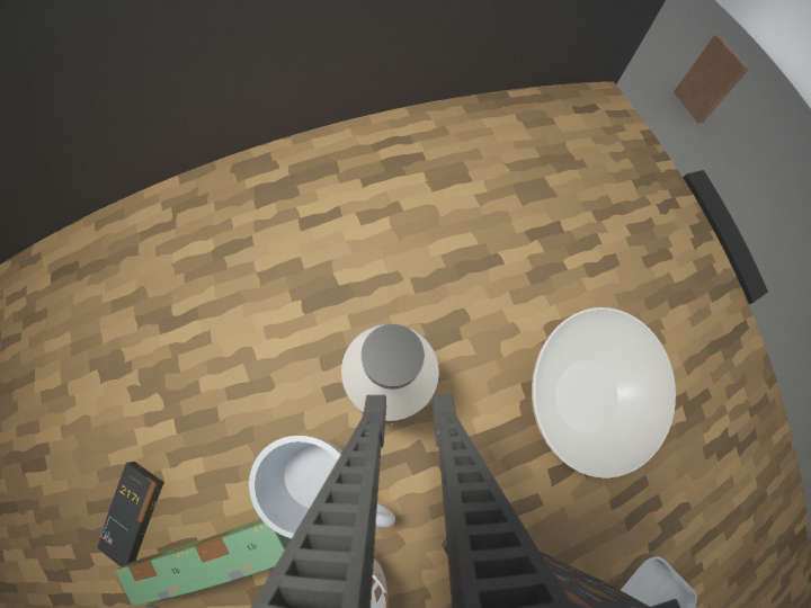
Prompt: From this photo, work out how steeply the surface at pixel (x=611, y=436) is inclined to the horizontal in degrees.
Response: 36

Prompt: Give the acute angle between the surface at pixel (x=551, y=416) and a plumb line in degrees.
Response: 53

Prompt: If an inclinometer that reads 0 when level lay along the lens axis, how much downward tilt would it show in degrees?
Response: 72

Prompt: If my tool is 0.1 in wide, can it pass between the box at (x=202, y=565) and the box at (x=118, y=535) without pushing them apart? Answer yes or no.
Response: Yes.

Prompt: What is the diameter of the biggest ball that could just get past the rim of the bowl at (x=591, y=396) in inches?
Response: 5.8

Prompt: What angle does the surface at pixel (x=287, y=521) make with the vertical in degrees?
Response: 2

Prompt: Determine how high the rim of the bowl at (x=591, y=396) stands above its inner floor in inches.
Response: 1.8

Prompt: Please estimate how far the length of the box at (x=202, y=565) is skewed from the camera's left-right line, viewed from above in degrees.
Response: 26

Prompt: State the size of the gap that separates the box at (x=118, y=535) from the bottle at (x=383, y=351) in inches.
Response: 8.0

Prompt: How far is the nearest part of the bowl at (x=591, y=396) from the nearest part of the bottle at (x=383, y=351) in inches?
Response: 3.5

